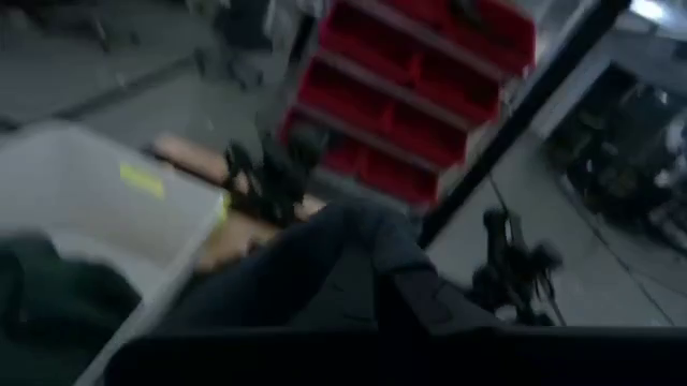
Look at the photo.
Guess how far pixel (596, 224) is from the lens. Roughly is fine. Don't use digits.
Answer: Sixteen feet.
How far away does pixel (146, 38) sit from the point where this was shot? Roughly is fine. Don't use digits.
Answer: Ten feet.
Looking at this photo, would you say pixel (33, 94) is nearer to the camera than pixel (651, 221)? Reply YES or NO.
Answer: YES.
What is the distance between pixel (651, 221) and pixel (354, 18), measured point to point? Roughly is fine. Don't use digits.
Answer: Seventeen feet.
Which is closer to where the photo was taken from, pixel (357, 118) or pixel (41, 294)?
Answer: Pixel (41, 294).
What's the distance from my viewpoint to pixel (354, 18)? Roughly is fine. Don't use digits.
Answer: Seven feet.
